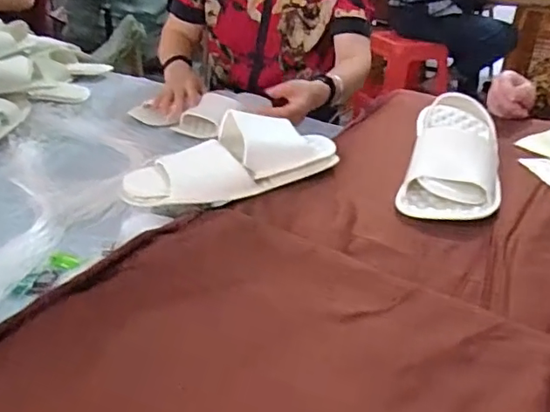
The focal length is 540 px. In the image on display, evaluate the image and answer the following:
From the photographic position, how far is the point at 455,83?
267.1 cm

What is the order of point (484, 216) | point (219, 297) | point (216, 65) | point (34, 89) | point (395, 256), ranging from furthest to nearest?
point (216, 65), point (34, 89), point (484, 216), point (395, 256), point (219, 297)

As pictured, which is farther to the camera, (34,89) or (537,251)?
(34,89)

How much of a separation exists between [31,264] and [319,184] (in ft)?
1.224

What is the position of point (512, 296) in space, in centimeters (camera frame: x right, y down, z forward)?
(21.6, 8.2, 49.5)

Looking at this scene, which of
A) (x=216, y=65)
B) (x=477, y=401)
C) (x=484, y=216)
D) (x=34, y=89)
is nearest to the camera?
(x=477, y=401)

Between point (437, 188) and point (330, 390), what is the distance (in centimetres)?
31.2

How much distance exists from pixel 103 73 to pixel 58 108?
0.249 m

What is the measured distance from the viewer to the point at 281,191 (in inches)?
25.78

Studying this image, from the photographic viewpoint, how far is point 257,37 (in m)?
1.186

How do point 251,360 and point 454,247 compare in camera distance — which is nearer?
point 251,360

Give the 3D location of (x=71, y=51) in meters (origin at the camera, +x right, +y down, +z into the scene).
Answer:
(-0.511, -0.386, 1.356)

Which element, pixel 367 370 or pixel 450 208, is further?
pixel 450 208

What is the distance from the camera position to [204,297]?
0.459 m

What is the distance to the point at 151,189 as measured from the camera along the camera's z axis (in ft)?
2.166

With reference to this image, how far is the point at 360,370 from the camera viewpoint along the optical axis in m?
0.402

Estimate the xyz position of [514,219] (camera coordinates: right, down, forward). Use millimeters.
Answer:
(266, 15, 602)

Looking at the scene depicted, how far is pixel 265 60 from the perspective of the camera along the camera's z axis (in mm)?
1204

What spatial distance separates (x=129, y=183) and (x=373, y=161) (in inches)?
12.44

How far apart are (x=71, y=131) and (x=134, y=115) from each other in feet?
0.435

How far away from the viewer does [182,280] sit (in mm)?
478

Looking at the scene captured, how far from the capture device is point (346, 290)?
478 millimetres

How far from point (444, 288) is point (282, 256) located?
152 mm
